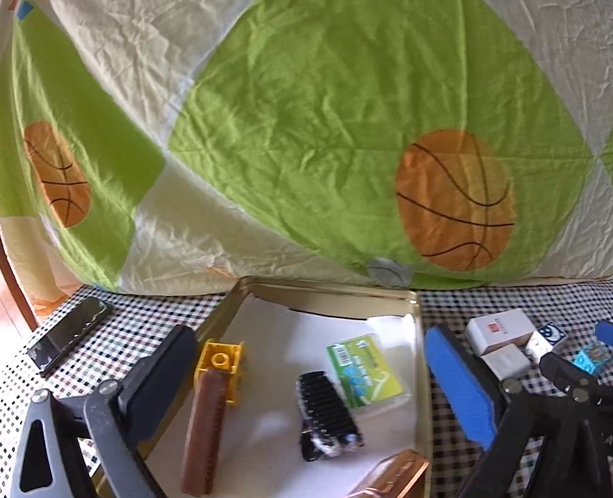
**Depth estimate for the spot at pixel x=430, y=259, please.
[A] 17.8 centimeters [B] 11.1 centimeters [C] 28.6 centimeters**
C

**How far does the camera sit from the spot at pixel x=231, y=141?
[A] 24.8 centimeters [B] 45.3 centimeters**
A

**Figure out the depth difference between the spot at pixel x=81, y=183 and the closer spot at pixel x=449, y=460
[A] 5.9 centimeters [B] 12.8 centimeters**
B

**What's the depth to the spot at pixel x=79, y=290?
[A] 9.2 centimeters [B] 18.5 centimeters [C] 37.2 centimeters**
C

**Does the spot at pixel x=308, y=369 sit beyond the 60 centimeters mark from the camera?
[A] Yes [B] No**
B

